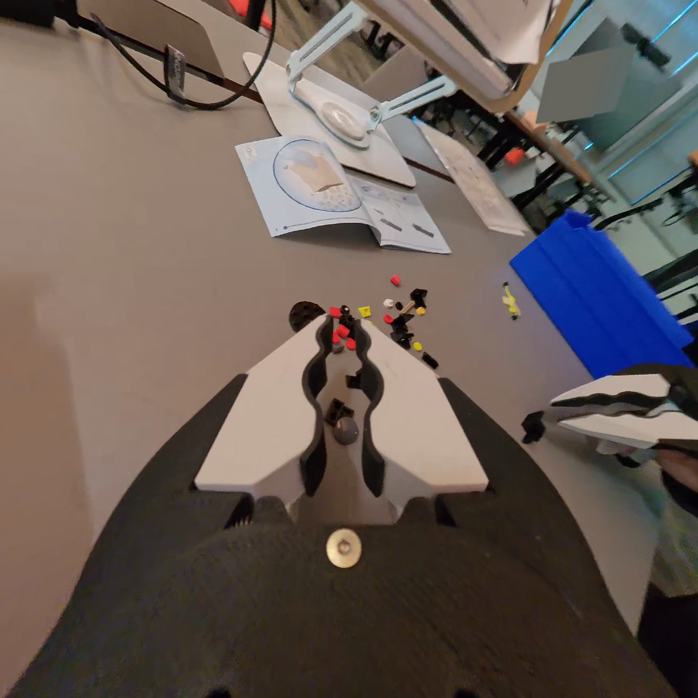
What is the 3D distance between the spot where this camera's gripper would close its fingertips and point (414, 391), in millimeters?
72

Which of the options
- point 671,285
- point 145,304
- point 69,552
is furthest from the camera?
point 671,285

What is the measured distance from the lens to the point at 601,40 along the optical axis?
398.8 centimetres

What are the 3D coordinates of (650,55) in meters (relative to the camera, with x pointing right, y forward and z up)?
(3.855, 3.744, 3.753)

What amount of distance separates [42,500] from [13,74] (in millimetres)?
248

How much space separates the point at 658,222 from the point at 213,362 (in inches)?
265.17

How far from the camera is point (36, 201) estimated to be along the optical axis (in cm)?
15.0

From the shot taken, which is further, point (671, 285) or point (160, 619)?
point (671, 285)

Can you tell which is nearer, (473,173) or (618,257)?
(618,257)

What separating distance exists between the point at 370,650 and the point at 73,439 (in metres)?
0.14

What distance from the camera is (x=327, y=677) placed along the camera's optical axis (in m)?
0.04

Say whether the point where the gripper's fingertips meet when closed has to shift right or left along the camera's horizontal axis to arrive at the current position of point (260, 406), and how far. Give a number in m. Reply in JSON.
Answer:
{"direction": "left", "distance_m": 0.025}

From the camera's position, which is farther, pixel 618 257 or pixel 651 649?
pixel 618 257

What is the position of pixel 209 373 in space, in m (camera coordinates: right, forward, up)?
(-0.074, 0.156, -0.013)

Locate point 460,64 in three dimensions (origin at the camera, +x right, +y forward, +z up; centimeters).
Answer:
(10.6, 27.9, 27.1)

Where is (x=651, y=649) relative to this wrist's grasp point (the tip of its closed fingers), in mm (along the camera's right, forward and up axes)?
(245, 85, -258)

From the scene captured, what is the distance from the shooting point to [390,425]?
7.8 cm

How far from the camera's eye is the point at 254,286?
19.9 cm

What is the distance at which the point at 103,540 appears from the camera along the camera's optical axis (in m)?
0.06

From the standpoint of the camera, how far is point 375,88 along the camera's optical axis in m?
2.15

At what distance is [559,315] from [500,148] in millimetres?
3151

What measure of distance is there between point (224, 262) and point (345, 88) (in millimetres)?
461

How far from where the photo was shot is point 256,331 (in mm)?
183

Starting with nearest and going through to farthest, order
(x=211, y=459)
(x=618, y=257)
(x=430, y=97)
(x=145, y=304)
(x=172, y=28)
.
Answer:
(x=211, y=459) → (x=145, y=304) → (x=172, y=28) → (x=430, y=97) → (x=618, y=257)

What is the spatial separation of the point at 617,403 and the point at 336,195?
0.34 m

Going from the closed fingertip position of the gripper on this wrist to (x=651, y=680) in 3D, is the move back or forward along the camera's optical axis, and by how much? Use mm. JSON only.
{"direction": "back", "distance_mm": 112}

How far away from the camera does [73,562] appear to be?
0.334 feet
